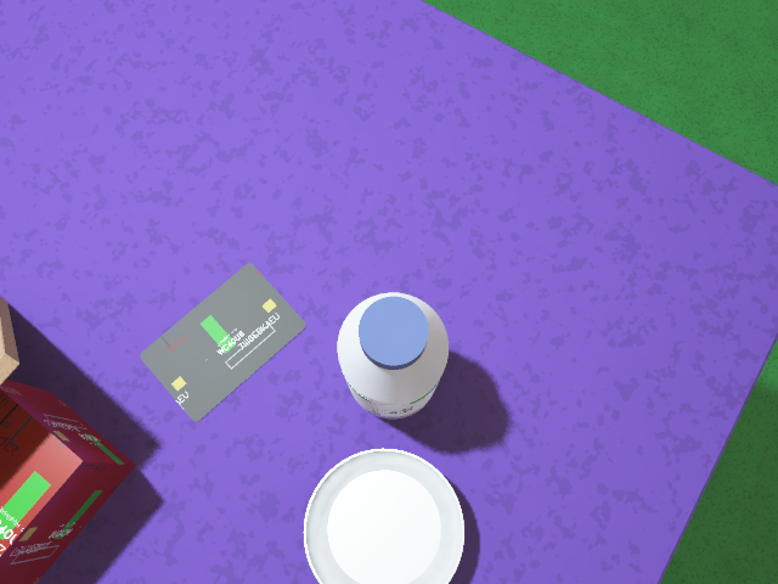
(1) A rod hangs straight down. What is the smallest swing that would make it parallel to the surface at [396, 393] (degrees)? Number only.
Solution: 28
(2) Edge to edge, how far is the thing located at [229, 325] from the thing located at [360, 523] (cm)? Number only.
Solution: 7.7
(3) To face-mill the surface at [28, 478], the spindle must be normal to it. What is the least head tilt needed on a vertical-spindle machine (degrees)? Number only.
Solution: 0
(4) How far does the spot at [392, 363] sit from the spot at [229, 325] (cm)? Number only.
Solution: 16.6
